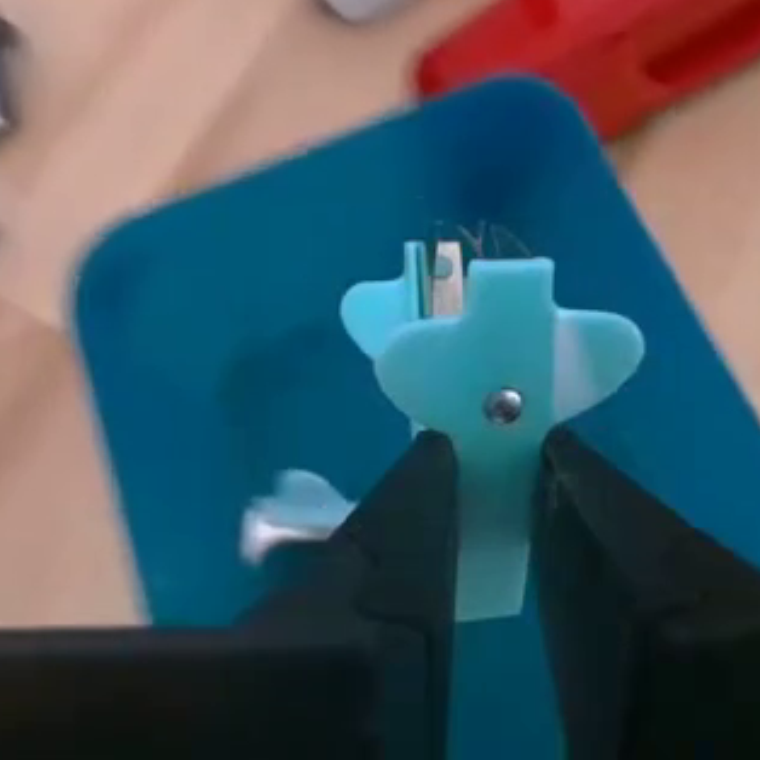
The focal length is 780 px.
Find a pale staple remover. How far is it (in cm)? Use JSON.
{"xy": [284, 521], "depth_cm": 20.7}
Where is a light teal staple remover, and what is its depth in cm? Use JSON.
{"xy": [492, 381], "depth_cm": 9.4}
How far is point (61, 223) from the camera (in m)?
0.266
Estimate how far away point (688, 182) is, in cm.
24.6
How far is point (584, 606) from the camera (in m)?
0.076
